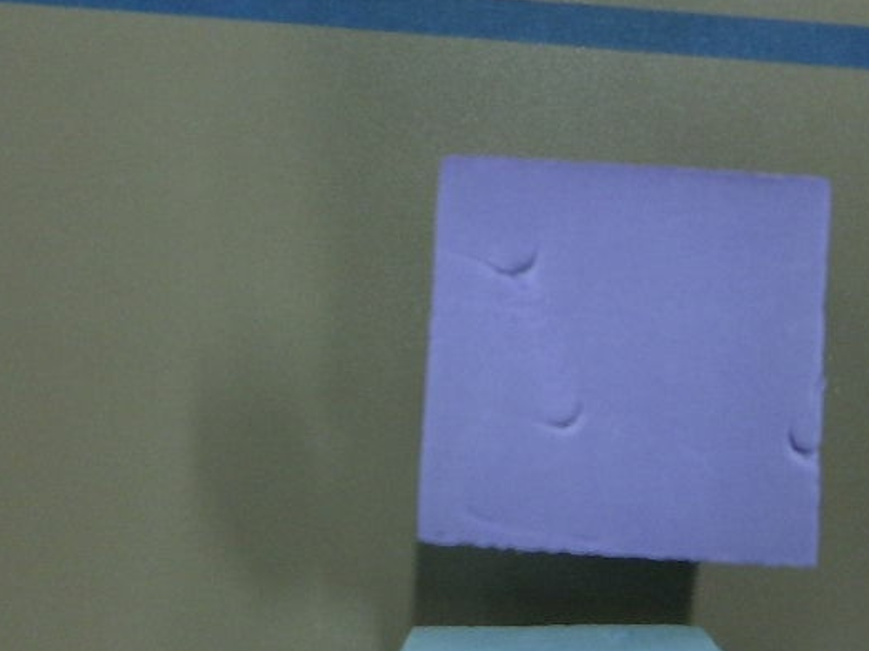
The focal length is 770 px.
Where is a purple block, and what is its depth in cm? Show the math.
Location: (626, 352)
Edges: (429, 349), (822, 371)
Span in the image = sqrt((822 - 429)^2 + (371 - 349)^2) = 394 px
Physical span: about 6.0 cm
Distance from the camera = focal length * physical span / span in the image = 770 * 6.0 / 394 = 11.7 cm
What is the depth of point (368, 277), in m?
0.18
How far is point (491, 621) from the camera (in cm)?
17.7
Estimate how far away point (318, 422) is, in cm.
17.9
